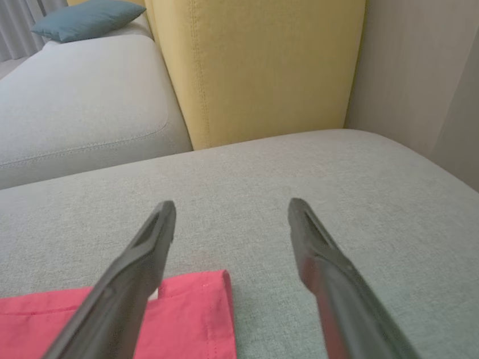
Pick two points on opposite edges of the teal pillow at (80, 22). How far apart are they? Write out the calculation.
Real size ≈ 54.5 cm
Opposite edges: (38, 35), (138, 5)
Size in pixels = √((138 − 38)² + (35 − 5)²) = 104 px
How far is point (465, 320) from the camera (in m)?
0.18
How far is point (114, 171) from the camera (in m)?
0.37
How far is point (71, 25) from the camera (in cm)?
131.3
